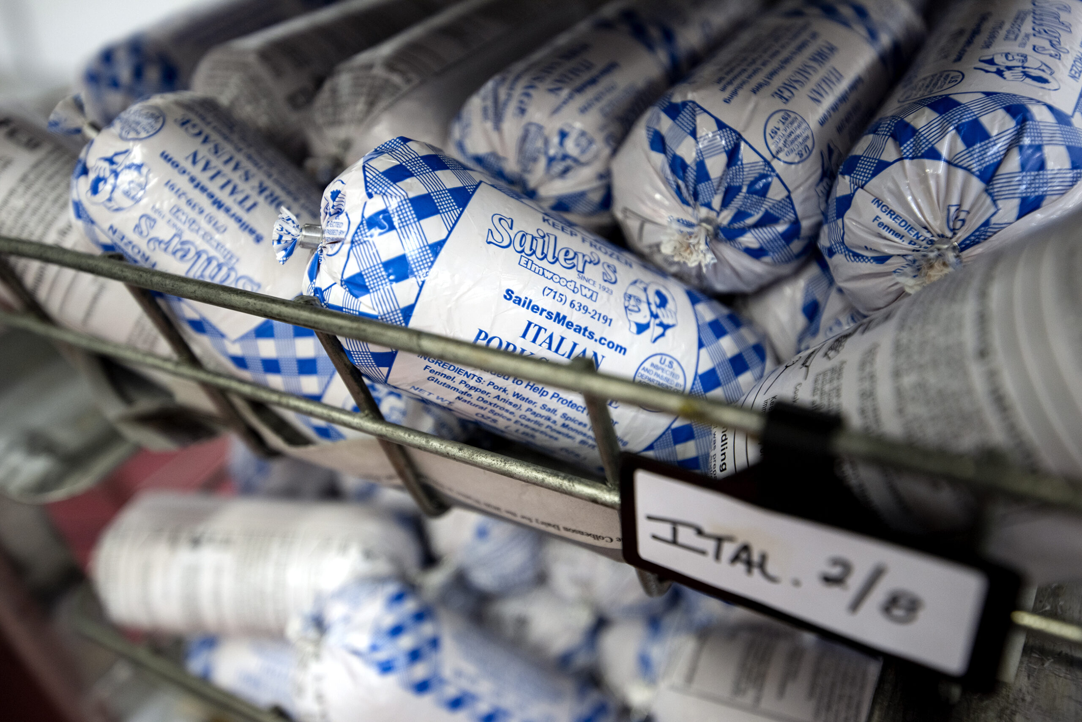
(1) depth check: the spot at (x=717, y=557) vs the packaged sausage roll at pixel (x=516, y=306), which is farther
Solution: packaged sausage roll at pixel (x=516, y=306)
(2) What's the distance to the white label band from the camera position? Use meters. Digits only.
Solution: 0.194
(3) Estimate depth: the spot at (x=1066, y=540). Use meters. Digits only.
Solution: 0.185
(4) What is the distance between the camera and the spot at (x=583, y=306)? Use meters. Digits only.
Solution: 0.258
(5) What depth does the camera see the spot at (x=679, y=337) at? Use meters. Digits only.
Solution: 0.279
